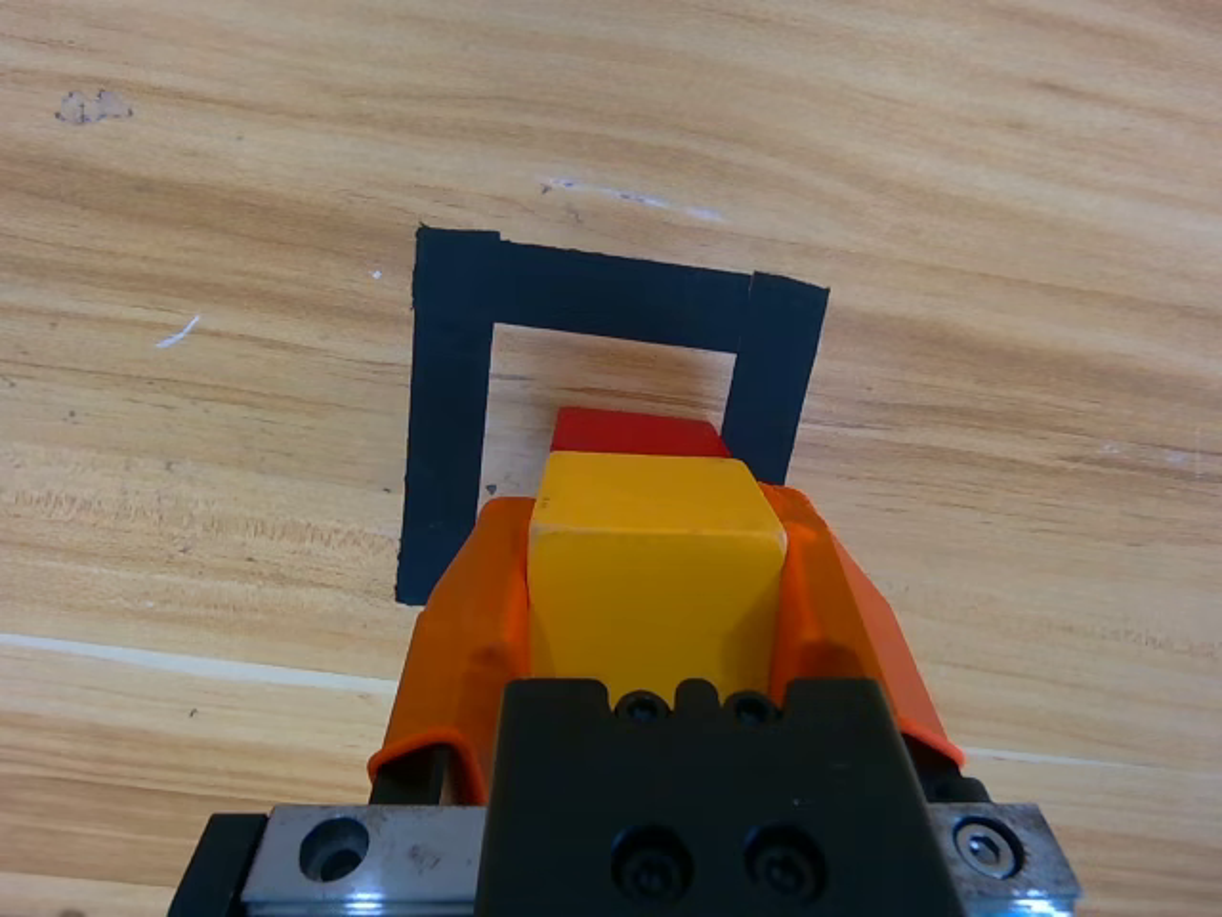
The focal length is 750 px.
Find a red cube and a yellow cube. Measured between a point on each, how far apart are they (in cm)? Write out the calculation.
Red cube: pixel (638, 432), depth ≈ 18.1 cm
Yellow cube: pixel (653, 562), depth ≈ 11.2 cm
Difference across the image ≈ 2.3 cm
Depth difference = 18.1 - 11.2 = 6.9 cm
Total distance = √(difference across the image² + depth difference²) = √(2.3² + 6.9²) = 7.3 cm
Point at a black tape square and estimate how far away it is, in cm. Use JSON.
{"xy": [445, 421], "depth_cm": 19.7}
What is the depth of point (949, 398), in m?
0.20
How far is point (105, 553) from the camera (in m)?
0.21
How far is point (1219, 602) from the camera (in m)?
0.22
